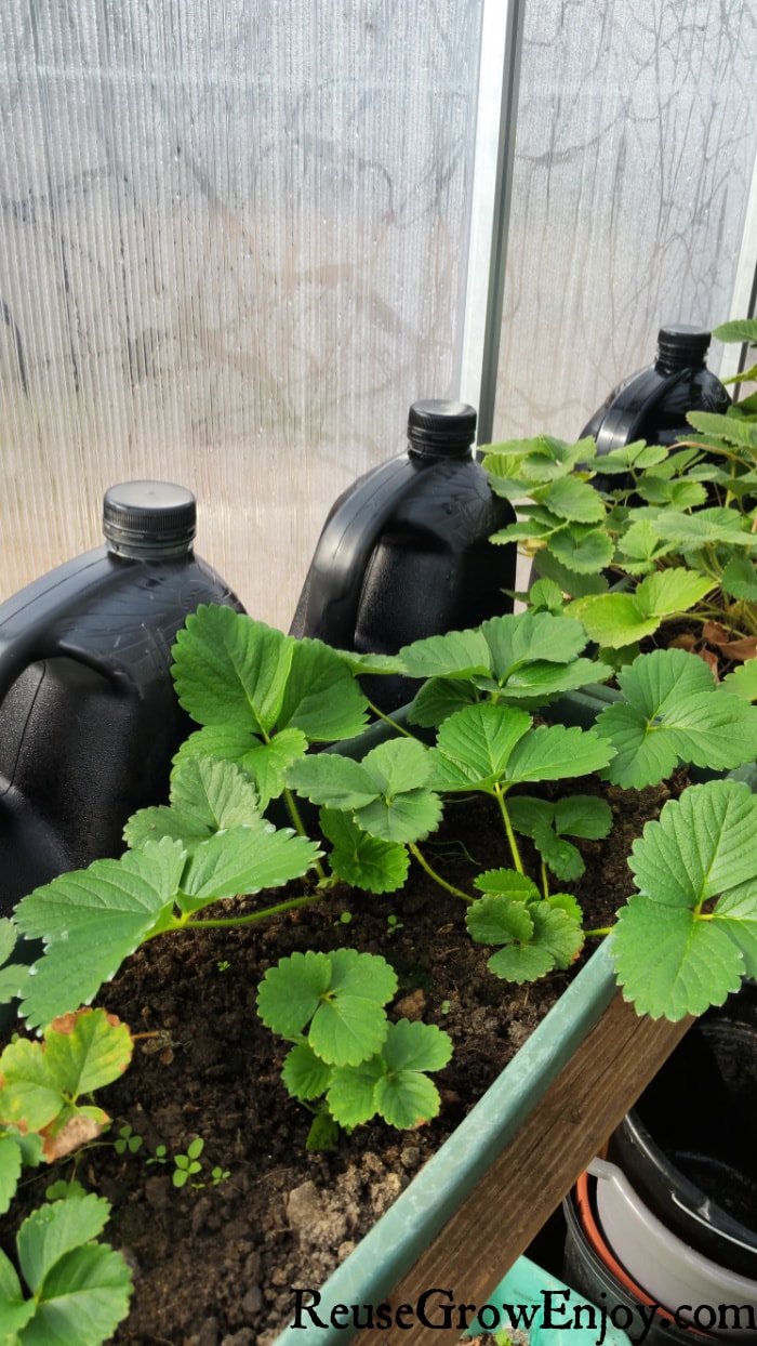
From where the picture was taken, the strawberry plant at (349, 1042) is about 54 cm away.
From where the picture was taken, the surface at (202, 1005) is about 59 cm away.
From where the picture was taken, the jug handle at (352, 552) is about 76 cm away.
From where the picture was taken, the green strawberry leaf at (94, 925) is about 53 cm away.
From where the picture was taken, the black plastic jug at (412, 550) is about 80 cm away.
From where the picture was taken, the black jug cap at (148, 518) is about 64 cm away.
